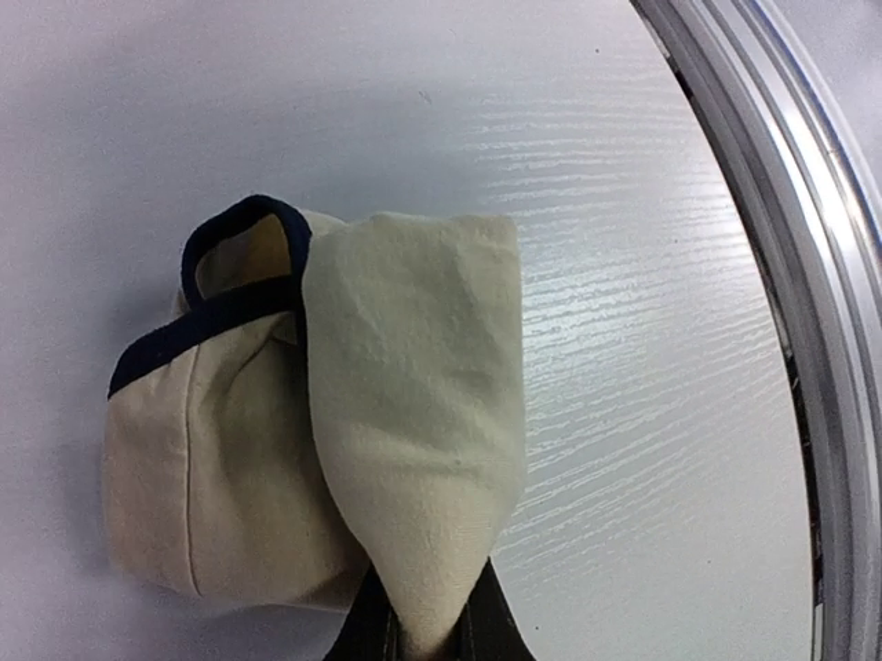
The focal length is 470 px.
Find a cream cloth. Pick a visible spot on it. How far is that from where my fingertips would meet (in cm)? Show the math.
Where the fingertips would meet: at (426, 564), depth ≈ 9.3 cm
Cream cloth: at (411, 299), depth ≈ 7.5 cm
Forward = object depth - fingertip depth = 7.5 - 9.3 = -1.8 cm
Right of the fingertips ≈ -0.2 cm
Down from the fingertips ≈ -5.6 cm
Total distance = sqrt(forward^2 + right^2 + down^2) = sqrt((-1.8)^2 + (-0.2)^2 + (-5.6)^2) = 5.9 cm
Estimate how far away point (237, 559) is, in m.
0.08
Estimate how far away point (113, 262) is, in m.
0.10
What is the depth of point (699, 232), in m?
0.14
